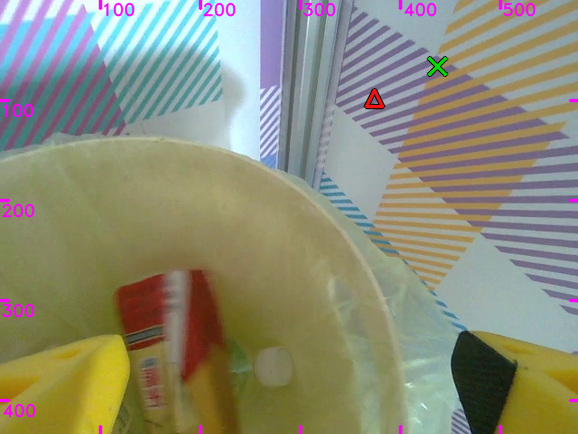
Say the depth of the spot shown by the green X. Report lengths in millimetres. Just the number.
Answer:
233
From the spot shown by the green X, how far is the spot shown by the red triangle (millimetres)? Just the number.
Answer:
67
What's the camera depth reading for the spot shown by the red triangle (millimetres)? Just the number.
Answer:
294
